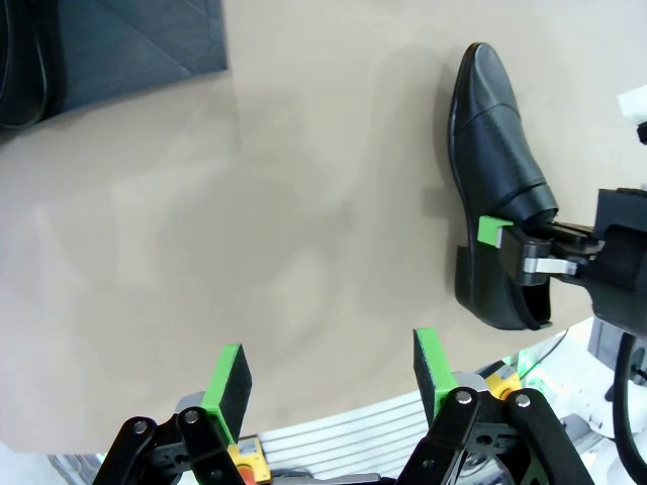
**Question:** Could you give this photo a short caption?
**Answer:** A robotic gripper takes hold of a black leather shoe above a beige surface.

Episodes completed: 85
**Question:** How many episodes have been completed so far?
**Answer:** So far, 85 episodes have been completed.

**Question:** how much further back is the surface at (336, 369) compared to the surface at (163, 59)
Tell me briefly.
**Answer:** Around 17.6 cm, I think.

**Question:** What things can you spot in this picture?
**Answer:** There is a black dress shoe, part of another black item on a dark flat surface, black robotic grippers with green tips, and a beige surface under them.

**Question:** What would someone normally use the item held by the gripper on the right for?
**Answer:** It is normally worn on the foot, usually with smart or formal clothes.

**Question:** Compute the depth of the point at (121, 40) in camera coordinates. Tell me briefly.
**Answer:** It's roughly 20.2 cm from the lens.

